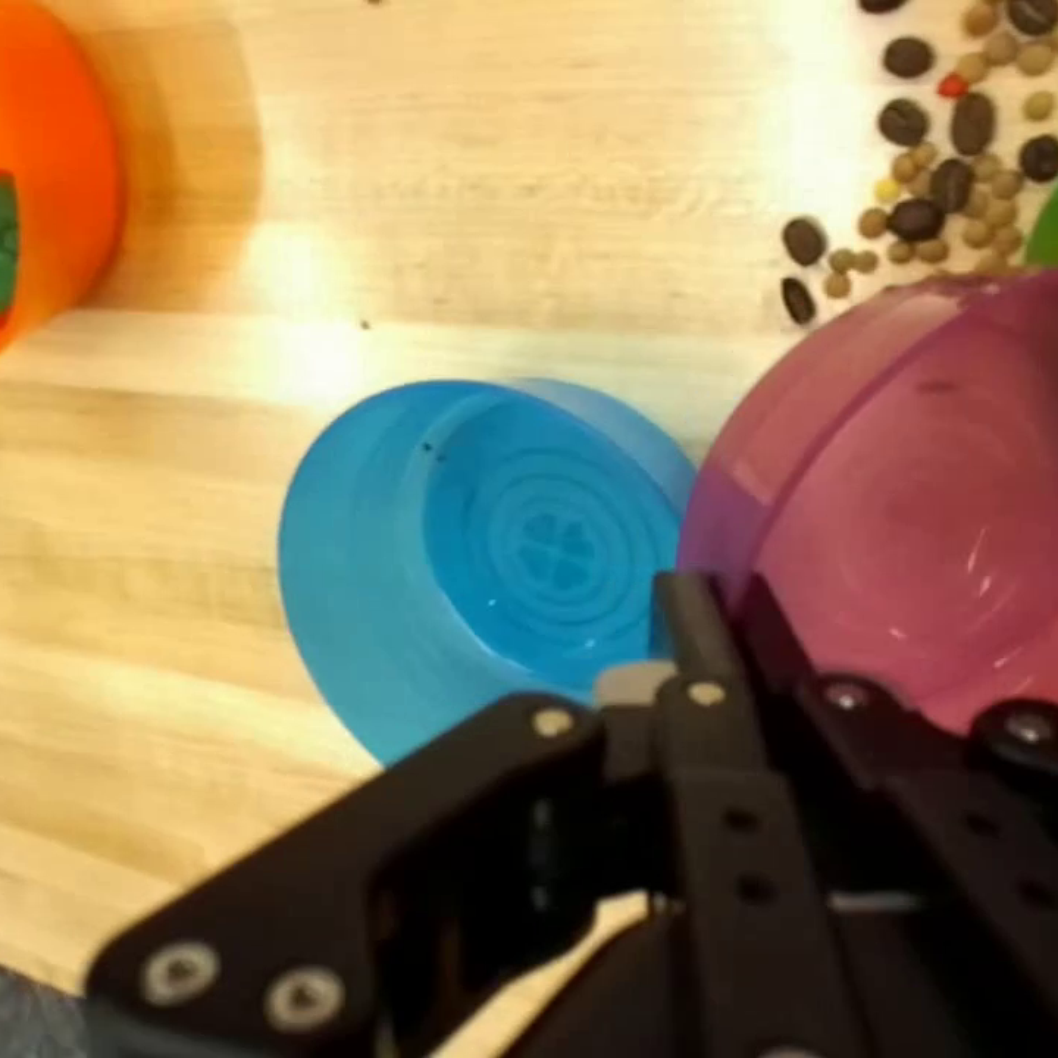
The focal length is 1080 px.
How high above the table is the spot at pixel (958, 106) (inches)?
Its height is 0.0 inches.
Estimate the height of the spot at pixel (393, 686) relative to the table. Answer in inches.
Its height is 1.0 inches.
